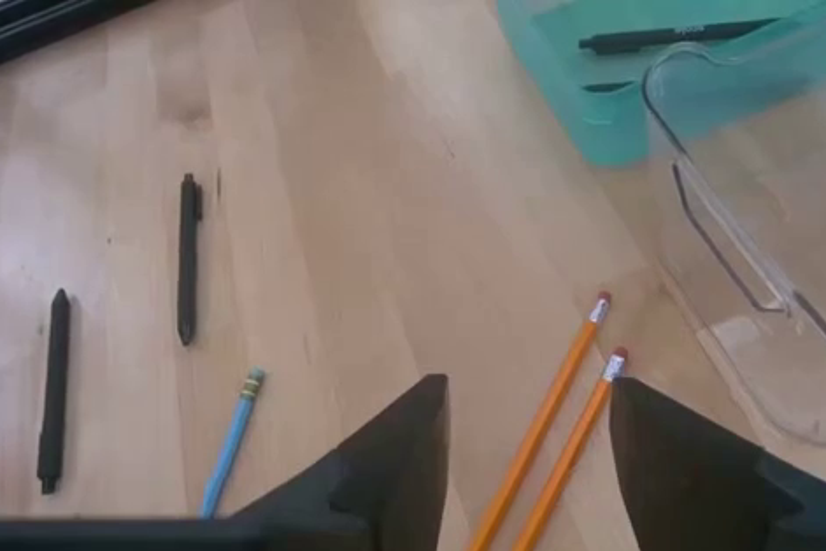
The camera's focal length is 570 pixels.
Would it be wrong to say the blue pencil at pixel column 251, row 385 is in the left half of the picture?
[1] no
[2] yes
1

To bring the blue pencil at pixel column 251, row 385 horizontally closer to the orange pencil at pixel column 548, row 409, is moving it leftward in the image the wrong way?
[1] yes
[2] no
1

